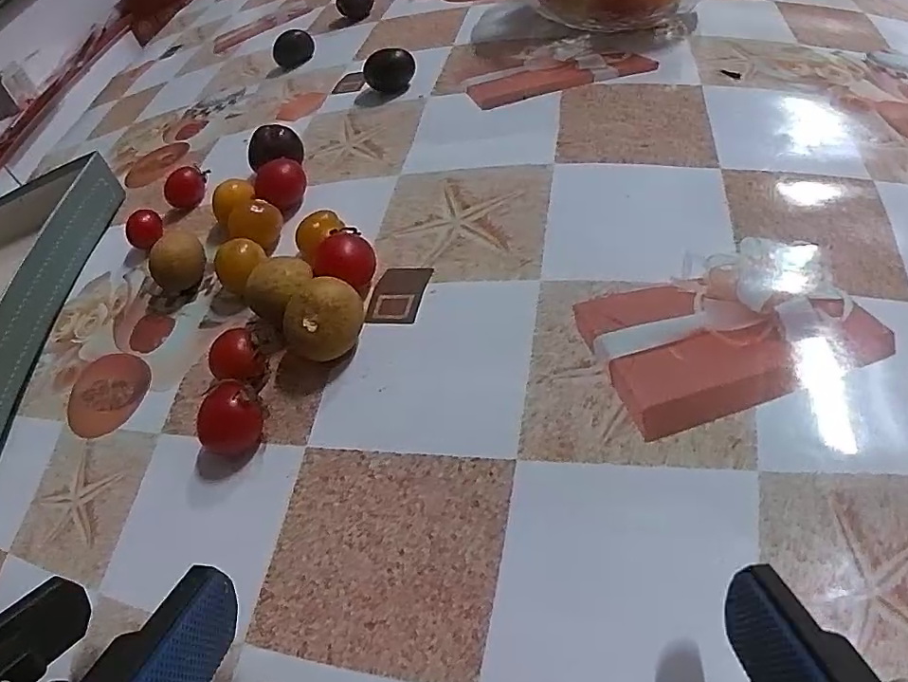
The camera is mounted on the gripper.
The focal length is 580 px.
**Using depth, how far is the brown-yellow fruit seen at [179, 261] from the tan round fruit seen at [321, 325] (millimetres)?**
approximately 92 mm

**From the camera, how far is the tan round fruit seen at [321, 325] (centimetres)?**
approximately 17.3 cm

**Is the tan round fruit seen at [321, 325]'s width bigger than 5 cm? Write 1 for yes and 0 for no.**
0

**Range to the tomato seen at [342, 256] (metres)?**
approximately 0.188 m

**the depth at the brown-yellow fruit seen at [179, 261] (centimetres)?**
approximately 21.2 cm

